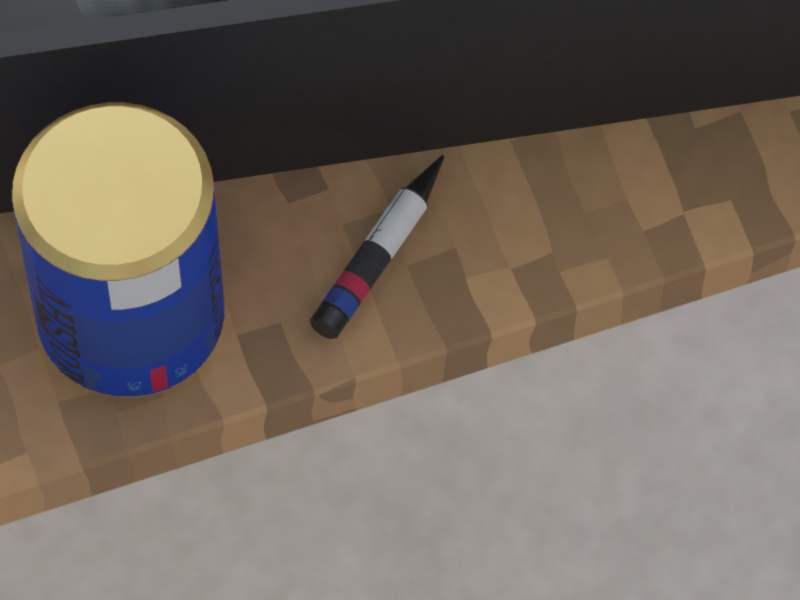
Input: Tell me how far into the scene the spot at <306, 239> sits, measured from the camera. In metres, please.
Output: The spot at <306, 239> sits about 1.43 m away.
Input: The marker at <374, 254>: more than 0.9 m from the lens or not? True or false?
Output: true
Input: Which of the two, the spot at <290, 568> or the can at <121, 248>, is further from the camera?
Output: The spot at <290, 568>.
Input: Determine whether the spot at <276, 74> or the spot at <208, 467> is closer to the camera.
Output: It looks like the spot at <276, 74> is nearer.
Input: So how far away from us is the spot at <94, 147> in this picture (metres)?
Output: The depth is 1.33 m.
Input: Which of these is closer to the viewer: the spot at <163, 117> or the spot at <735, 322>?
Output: The spot at <163, 117> is in front.
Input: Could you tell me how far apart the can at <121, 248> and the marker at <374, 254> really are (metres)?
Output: My estimate is 0.14 m.
